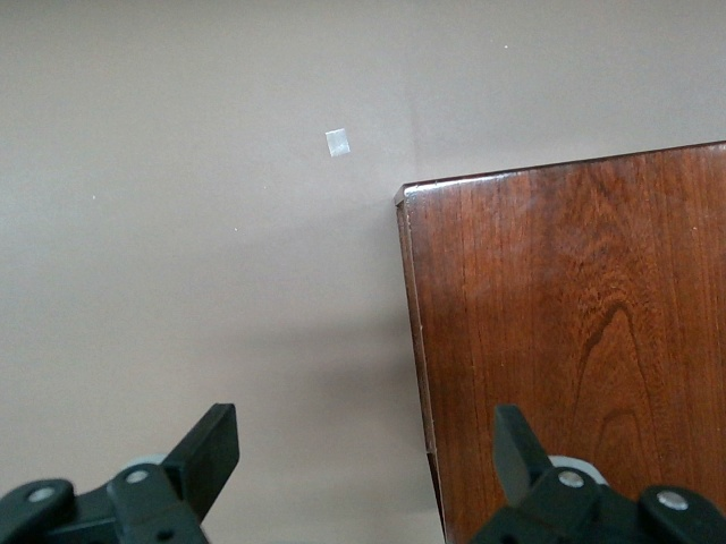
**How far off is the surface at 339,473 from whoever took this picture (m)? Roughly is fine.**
0.58

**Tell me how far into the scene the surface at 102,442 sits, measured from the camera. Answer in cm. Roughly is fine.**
59

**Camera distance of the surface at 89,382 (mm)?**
575

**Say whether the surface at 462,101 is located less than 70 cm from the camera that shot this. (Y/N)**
Y

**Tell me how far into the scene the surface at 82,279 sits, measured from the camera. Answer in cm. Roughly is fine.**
56

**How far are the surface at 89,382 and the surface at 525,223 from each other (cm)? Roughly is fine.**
57

